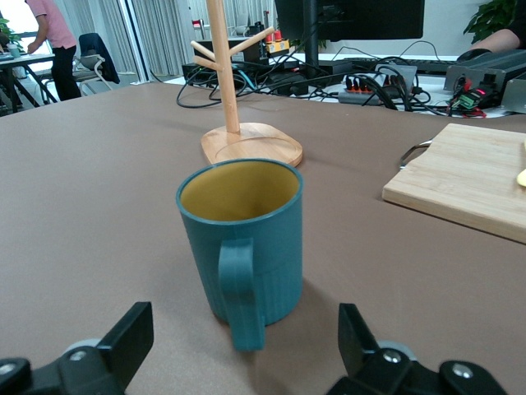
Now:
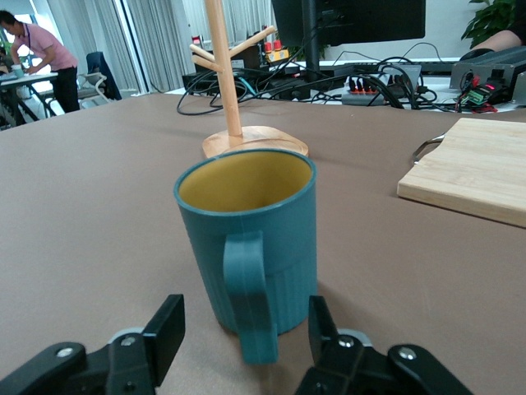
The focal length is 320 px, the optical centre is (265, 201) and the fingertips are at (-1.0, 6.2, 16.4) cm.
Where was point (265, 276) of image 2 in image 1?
[254, 277]
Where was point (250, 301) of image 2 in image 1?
[240, 298]
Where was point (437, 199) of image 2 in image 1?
[418, 204]
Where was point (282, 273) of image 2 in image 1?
[270, 273]
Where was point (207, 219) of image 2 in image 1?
[205, 226]
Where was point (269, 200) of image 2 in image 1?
[261, 206]
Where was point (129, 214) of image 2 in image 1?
[130, 208]
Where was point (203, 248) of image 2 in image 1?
[201, 249]
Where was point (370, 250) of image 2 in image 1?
[352, 251]
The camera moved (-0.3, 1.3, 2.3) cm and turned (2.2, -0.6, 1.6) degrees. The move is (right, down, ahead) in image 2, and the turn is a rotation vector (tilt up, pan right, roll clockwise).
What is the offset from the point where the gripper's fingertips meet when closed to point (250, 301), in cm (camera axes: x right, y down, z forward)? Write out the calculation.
Match in image 1: (240, 298)
Lens distortion: small
Without the rotation = (240, 298) rotated by (-2.2, 0.6, -1.6) degrees = (246, 312)
Parallax in y = 312 - 301 = 11 px
Pixels from centre = 312 - 201 = 111 px
Depth = (focal length · move down - pixels from centre · move ahead) / parallax = (320 · 1.3 - 111 · 2.3) / 11 = (416 - 255.3) / 11 = 160.7 / 11 = 14.6 cm
Right of the camera = (x - centre x) · depth / focal length = (250 - 265) · 14.6 / 320 = -0.7 cm
Down from the camera = (y - centre y) · depth / focal length = (301 - 201) · 14.6 / 320 = 4.6 cm
Offset = (right, down, depth) - fingertips = (-0.7, 4.6, 14.6) - (-1.0, 6.2, 16.4) = (0.3, -1.6, -1.8) cm
Between the fingers? maybe
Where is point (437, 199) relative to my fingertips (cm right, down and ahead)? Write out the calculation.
Match in image 1: (418, 204)
Lens distortion: small
Without the rotation = (418, 204) rotated by (-2.2, 0.6, -1.6) degrees = (422, 212)
Parallax in x = 422 - 437 = -15 px
Pixels from centre = 422 - 265 = 157 px
Depth = (focal length · move right - pixels from centre · move ahead) / parallax = (320 · (-0.3) - 157 · 2.3) / (-15) = (-96 - 361.1) / (-15) = -457.1 / (-15) = 30.5 cm
Right of the camera ≈ 16.6 cm
Down from the camera ≈ -0.1 cm
Offset = (right, down, depth) - fingertips = (16.6, -0.1, 30.5) - (-1.0, 6.2, 16.4) = (17.6, -6.3, 14.1) cm
Between the fingers? no
